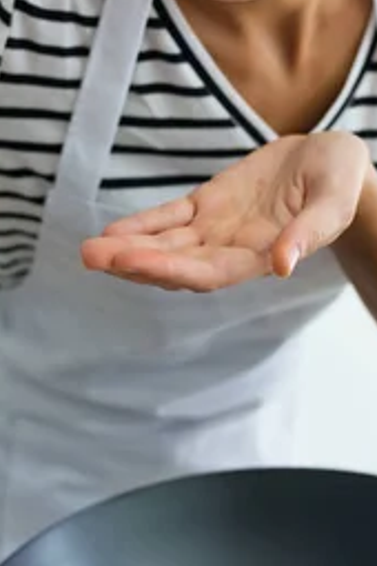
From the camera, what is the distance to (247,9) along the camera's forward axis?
0.97m

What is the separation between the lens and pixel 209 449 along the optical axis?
1.13m

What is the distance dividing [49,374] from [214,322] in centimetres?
15

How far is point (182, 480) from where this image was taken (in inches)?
31.6

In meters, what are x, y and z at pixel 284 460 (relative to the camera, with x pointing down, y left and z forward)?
(0.15, -0.08, 1.23)

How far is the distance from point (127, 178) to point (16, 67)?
0.11 metres

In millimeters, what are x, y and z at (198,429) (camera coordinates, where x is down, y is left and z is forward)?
(117, -8, 1130)

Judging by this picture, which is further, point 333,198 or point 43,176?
point 43,176

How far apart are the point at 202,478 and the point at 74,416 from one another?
13.5 inches

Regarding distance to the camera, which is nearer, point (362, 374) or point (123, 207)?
point (123, 207)

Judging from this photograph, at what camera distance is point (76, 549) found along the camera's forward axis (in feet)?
2.54

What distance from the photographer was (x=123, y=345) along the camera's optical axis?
1.08m

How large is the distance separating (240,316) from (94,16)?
0.84ft

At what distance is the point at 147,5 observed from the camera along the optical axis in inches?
36.6

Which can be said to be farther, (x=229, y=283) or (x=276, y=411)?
(x=276, y=411)

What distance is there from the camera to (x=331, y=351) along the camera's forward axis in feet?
6.27

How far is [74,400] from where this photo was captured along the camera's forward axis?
1126 millimetres

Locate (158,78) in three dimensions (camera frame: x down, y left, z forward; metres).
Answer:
(-0.14, 0.02, 0.95)

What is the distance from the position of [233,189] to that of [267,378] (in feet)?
1.21

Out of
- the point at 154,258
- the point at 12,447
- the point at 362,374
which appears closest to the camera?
the point at 154,258

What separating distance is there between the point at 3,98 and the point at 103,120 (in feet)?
0.23

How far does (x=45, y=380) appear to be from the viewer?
1.13 meters

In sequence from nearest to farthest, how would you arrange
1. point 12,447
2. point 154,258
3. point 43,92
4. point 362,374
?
point 154,258 < point 43,92 < point 12,447 < point 362,374
